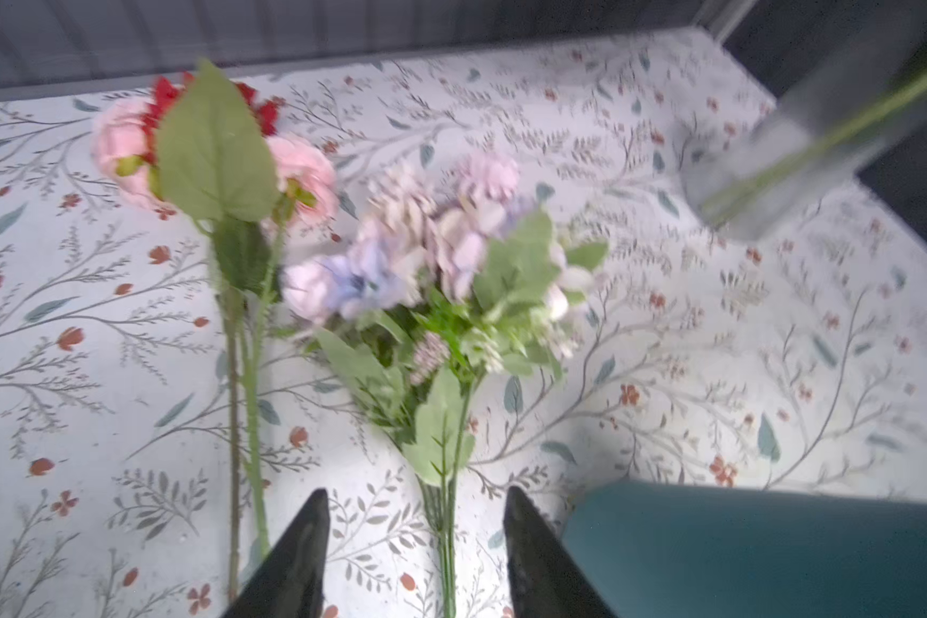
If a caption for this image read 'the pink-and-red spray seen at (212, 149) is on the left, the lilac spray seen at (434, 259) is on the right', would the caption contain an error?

no

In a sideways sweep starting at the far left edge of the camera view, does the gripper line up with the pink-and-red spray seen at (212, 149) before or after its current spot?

before

